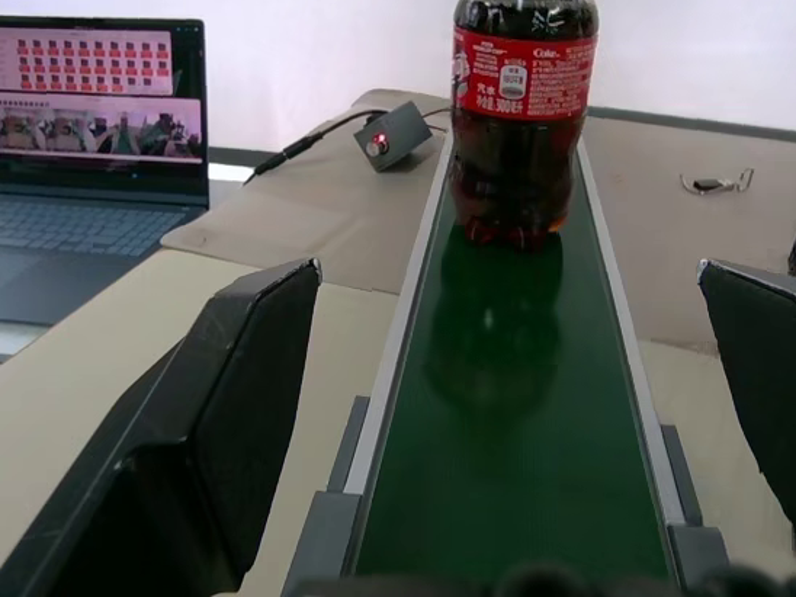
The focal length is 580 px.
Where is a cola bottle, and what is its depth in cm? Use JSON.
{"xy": [528, 23], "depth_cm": 23.6}
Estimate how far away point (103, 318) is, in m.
0.34
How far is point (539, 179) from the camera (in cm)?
26.5
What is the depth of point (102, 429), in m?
0.06
